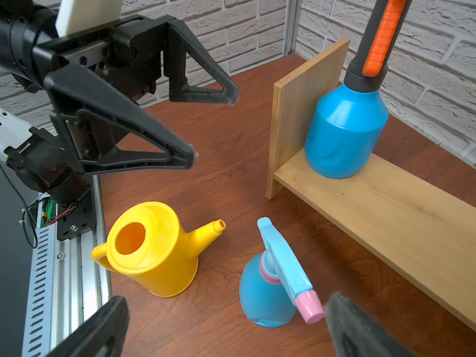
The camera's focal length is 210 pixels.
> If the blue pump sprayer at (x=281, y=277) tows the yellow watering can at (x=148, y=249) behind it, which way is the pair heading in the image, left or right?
right
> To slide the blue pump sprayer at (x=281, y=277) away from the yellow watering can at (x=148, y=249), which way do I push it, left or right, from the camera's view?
right
